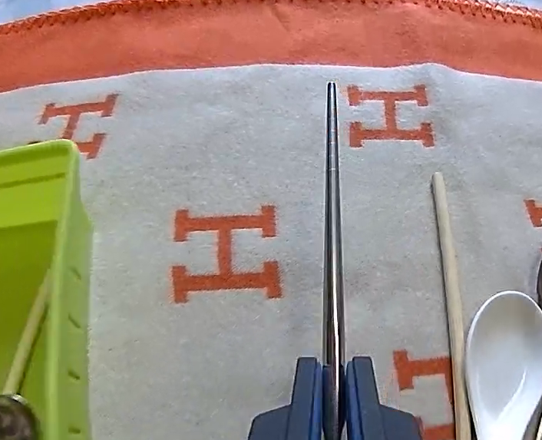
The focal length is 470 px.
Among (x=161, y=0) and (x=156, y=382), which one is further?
(x=161, y=0)

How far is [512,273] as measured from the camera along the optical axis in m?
0.197

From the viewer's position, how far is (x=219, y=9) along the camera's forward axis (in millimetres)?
293

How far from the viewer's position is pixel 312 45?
27.4cm

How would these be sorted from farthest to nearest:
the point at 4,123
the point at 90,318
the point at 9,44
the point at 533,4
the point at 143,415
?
the point at 533,4
the point at 9,44
the point at 4,123
the point at 90,318
the point at 143,415

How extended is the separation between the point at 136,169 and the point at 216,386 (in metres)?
0.112

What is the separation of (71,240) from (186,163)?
76mm

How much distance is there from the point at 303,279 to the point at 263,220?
3.3 cm

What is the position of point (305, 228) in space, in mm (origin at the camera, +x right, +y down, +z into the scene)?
(15, 4, 208)

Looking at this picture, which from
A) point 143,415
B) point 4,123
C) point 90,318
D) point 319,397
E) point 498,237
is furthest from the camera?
point 4,123

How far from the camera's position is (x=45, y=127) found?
24.1 centimetres

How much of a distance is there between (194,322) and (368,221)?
89 mm

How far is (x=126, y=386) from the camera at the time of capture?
0.562ft

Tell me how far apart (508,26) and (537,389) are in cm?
26.7

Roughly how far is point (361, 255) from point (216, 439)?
0.098m

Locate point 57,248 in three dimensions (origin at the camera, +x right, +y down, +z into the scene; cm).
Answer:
(-7.4, 0.9, 15.1)

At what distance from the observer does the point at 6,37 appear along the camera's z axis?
288mm

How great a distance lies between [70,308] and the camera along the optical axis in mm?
159

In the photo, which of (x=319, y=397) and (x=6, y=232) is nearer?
(x=319, y=397)

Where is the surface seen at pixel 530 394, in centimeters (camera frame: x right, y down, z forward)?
(10.3, 6.9, 15.9)

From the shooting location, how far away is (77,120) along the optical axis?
0.794 ft

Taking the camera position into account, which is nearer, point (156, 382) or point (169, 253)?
point (156, 382)

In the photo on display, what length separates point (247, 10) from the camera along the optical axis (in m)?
0.293
